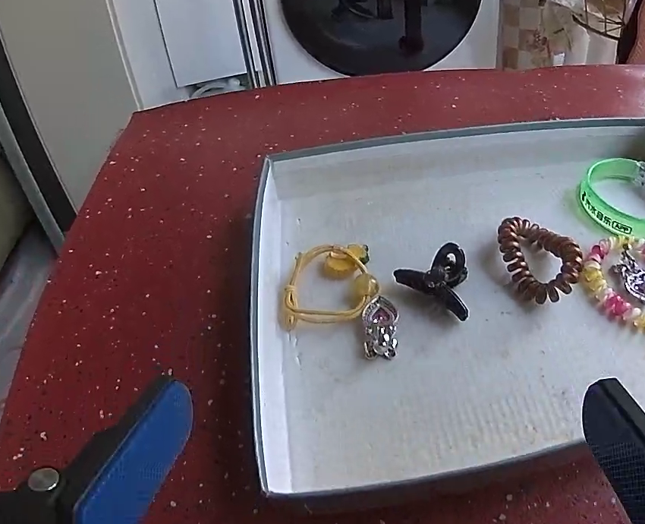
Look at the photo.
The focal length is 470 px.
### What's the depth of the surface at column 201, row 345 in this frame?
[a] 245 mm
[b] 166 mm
a

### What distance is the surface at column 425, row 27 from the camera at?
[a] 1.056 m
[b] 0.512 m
a

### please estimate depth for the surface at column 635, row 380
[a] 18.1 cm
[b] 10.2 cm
a

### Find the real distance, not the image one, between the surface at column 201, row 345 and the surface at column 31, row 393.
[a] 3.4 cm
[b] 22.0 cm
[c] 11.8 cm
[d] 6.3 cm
c

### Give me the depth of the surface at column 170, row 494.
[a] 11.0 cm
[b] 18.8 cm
b

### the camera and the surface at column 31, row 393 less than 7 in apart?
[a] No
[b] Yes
a

